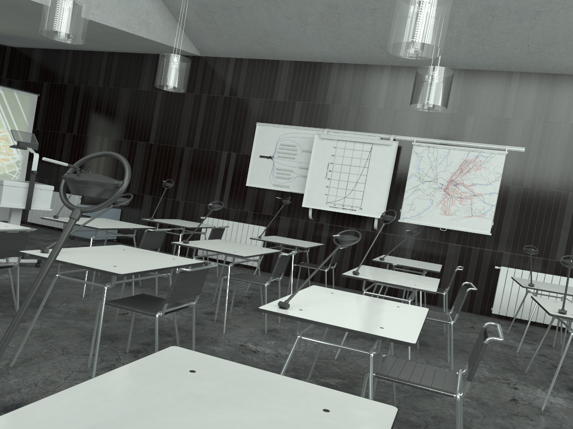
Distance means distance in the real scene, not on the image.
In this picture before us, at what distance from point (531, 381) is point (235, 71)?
19.7 feet

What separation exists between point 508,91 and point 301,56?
2951 millimetres

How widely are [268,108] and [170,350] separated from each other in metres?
6.50

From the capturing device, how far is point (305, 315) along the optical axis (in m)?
2.22

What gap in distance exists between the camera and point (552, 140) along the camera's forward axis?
6.36m

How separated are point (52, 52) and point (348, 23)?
5.76m

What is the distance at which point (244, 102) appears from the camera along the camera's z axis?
780 centimetres

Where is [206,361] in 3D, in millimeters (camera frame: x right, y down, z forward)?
(-234, 430, 1454)

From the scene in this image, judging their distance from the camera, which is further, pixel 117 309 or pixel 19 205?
pixel 19 205

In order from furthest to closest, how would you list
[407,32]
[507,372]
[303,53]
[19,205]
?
1. [303,53]
2. [19,205]
3. [507,372]
4. [407,32]

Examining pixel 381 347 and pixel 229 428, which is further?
pixel 381 347

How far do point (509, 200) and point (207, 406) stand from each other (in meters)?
6.21

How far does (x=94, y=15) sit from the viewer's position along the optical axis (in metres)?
5.82

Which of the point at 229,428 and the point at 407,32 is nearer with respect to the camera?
the point at 229,428

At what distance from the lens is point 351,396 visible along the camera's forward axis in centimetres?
135

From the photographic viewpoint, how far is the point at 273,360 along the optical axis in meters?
3.57

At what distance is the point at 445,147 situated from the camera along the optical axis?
662 cm

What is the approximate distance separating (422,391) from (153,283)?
329 centimetres

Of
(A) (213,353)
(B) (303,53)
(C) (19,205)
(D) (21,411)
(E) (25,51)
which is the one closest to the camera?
(D) (21,411)

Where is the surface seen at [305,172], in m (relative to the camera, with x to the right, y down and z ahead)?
(0.28, -0.62, 7.37)

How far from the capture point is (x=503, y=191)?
21.4 ft

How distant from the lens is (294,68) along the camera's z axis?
7575 millimetres

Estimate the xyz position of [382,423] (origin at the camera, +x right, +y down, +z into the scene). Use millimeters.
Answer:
(234, 510, 1211)
